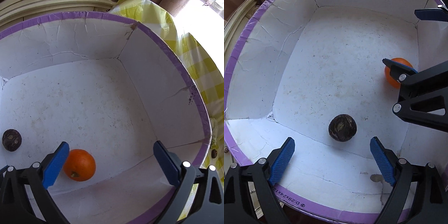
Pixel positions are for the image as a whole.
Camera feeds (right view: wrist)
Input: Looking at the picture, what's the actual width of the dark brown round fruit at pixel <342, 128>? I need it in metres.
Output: 0.037
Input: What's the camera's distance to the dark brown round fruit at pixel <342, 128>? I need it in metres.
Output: 0.136
